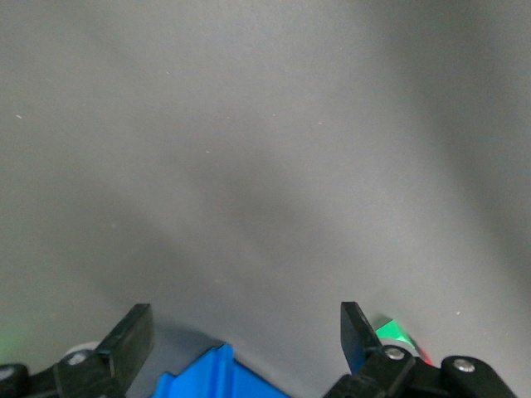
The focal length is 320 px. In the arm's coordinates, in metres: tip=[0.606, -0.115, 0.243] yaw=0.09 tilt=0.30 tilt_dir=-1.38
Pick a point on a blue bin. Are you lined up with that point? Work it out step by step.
Blue bin: at (217, 381)
Where the gripper would land: (252, 177)
Gap right in the image ≈ -0.058 m
Gap up in the image ≈ -0.274 m
Image right, in the arm's axes = (cos(yaw), sin(yaw)) = (cos(0.09), sin(0.09)) = (0.996, 0.090)
Image up, in the arm's axes = (-sin(yaw), cos(yaw)) = (-0.090, 0.996)
Move = gap right × image right + gap up × image up = -0.058 × (0.996, 0.090) + (-0.274) × (-0.090, 0.996) = (-0.033, -0.278) m
New position = tip + move = (0.606, -0.115) + (-0.033, -0.278) = (0.573, -0.393) m
Distance to move = √((-0.033)² + (-0.278)²) = 0.280 m
Lined up (within 0.02 m)? 0.280 ≥ 0.02, so no
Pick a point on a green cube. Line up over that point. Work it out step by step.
Green cube: at (390, 334)
Where the gripper would land: (252, 177)
Gap right in the image ≈ 0.198 m
Gap up in the image ≈ -0.250 m
Image right, in the arm's axes = (cos(yaw), sin(yaw)) = (cos(0.09), sin(0.09)) = (0.996, 0.090)
Image up, in the arm's axes = (-sin(yaw), cos(yaw)) = (-0.090, 0.996)
Move = gap right × image right + gap up × image up = 0.198 × (0.996, 0.090) + (-0.250) × (-0.090, 0.996) = (0.220, -0.231) m
New position = tip + move = (0.606, -0.115) + (0.220, -0.231) = (0.826, -0.346) m
Distance to move = √(0.220² + (-0.231)²) = 0.319 m
Lined up already (within 0.02 m)? 0.319 ≥ 0.02, so no
